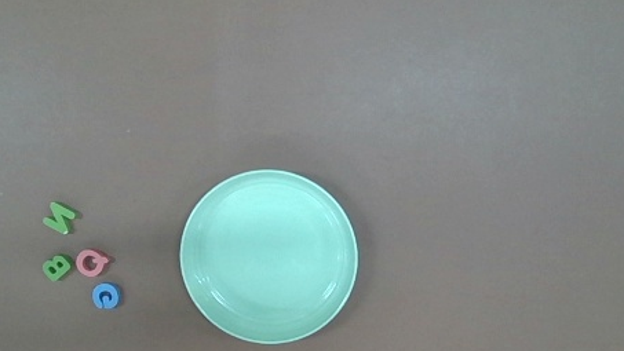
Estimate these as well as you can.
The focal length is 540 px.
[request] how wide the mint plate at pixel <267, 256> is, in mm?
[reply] 199 millimeters
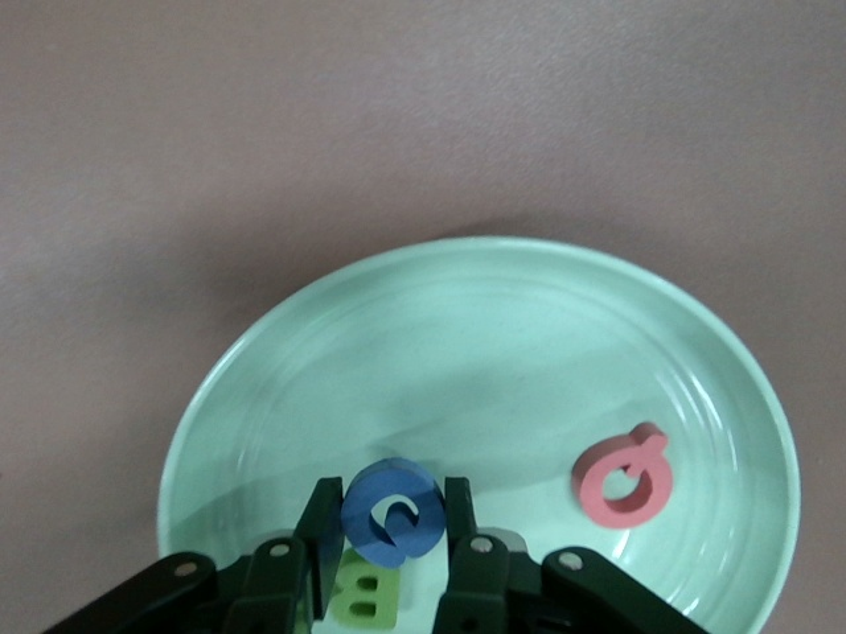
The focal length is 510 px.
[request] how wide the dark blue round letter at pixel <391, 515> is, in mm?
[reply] 30 millimeters
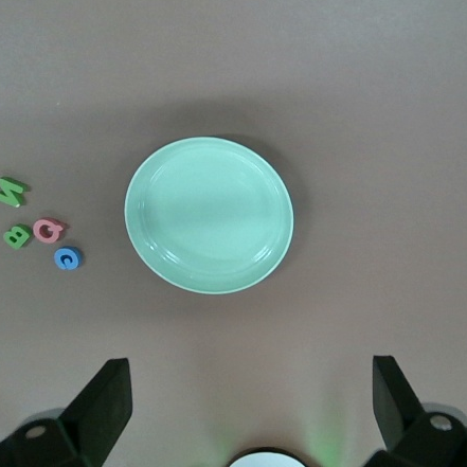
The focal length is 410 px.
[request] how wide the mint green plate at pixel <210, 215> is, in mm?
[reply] 198 millimeters
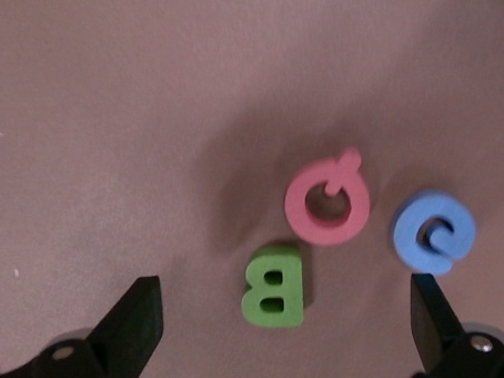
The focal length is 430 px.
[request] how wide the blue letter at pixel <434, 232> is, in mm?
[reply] 32 millimeters
